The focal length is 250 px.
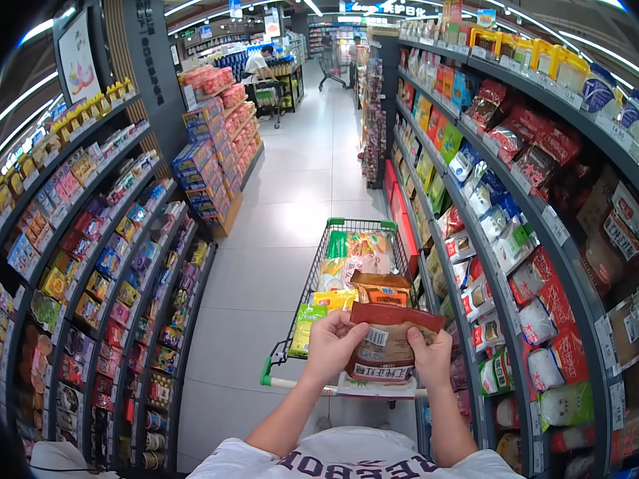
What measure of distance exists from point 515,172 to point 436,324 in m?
0.500

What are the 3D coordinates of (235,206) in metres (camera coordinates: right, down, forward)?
(-0.871, -0.348, 2.418)

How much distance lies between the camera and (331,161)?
3.062 metres

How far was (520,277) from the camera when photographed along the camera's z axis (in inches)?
21.57

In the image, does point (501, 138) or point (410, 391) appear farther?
point (501, 138)

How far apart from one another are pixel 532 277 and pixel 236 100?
2.978 m

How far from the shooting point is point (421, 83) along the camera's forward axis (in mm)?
1164

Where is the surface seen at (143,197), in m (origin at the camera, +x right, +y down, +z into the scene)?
(-1.178, -0.292, 1.313)

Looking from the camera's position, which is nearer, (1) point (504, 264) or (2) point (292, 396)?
(2) point (292, 396)

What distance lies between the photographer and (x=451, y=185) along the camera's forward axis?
93.6 centimetres

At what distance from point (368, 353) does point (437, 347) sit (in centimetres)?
11.2

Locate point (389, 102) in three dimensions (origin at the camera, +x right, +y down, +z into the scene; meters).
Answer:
(0.584, -1.200, 1.838)

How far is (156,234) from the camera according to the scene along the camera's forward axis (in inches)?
57.52

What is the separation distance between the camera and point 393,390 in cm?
38.8

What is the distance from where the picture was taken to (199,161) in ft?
5.448

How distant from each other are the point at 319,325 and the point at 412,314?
0.142 m

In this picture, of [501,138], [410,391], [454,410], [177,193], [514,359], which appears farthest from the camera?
[177,193]

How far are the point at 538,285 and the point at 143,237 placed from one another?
74.32 inches

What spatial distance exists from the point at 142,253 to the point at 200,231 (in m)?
0.753

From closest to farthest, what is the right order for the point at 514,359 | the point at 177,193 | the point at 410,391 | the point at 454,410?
the point at 454,410
the point at 410,391
the point at 514,359
the point at 177,193

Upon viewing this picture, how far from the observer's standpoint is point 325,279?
1.007 m

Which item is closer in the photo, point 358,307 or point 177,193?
point 358,307

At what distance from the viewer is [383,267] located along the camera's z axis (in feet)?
3.345
